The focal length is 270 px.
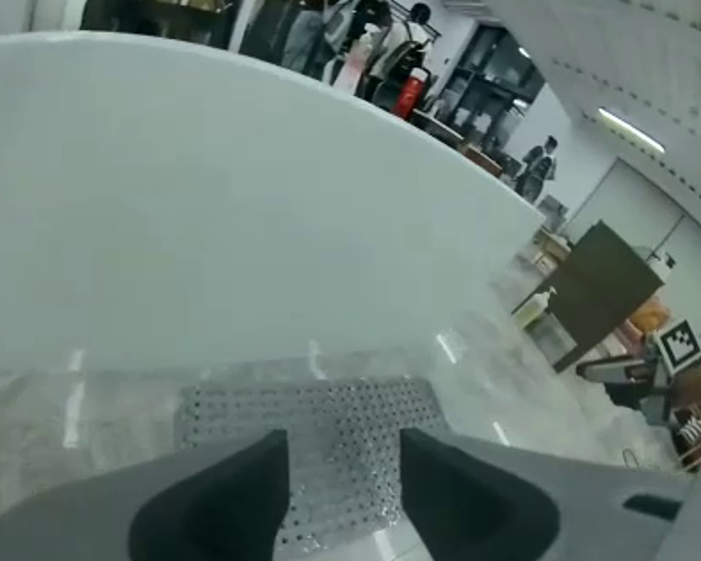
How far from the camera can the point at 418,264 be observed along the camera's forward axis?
0.640 meters

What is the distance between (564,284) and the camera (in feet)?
4.321

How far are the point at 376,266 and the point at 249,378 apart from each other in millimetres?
402

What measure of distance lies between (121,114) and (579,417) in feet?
6.207

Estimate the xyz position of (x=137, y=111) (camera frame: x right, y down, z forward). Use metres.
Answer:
(-0.247, -0.206, 0.242)

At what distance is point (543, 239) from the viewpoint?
2.578m

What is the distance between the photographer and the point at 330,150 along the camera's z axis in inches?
14.93

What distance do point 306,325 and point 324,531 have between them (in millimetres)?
446

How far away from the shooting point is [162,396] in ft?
1.556

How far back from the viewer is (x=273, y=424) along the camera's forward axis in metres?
0.527

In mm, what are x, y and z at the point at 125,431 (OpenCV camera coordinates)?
(-439, 287, 379)

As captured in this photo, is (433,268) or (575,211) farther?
(575,211)

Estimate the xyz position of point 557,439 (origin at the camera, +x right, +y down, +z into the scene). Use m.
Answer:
(0.888, 0.651, 0.865)

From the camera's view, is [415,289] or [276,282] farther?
[415,289]

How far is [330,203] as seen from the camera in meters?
0.442

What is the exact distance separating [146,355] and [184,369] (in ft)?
0.312

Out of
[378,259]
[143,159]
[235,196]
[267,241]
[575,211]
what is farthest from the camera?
[575,211]

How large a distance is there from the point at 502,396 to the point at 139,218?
3.980 ft

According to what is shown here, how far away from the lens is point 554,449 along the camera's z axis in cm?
80.8

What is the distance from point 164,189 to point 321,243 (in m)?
0.269

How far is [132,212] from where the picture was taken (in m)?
0.315

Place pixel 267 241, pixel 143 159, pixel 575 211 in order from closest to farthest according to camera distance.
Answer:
pixel 143 159
pixel 267 241
pixel 575 211

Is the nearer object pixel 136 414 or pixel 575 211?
pixel 136 414
